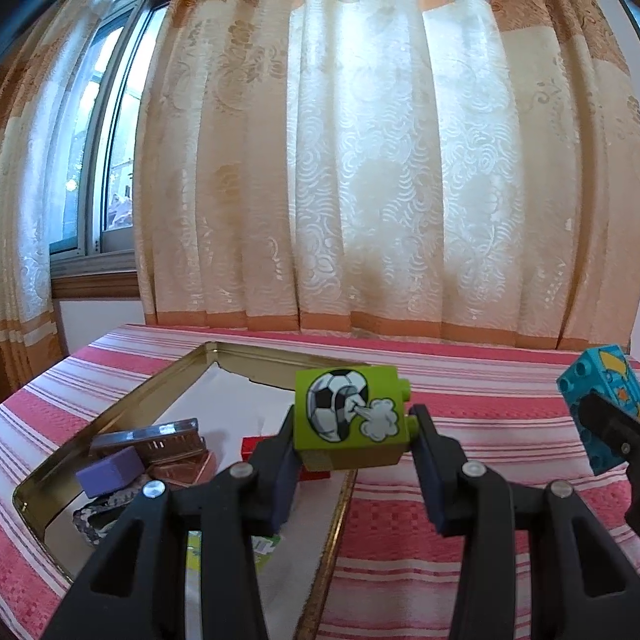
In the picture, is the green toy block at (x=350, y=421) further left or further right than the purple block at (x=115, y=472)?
right
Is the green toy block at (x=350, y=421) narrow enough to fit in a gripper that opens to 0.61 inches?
nope
